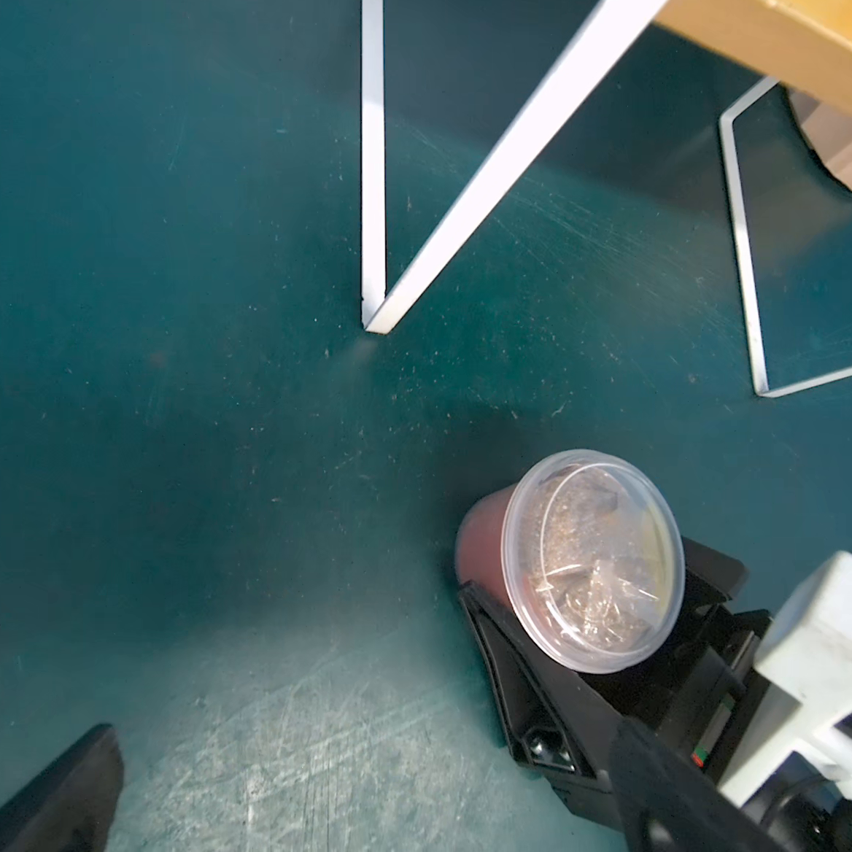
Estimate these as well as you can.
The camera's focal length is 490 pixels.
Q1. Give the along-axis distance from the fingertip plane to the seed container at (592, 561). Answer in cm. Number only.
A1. 8.3

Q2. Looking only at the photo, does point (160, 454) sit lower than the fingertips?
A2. no

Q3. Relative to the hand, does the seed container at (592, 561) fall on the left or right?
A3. right

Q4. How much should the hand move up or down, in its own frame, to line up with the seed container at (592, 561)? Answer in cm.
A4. down 3.0

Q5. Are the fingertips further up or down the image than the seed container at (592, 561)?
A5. down

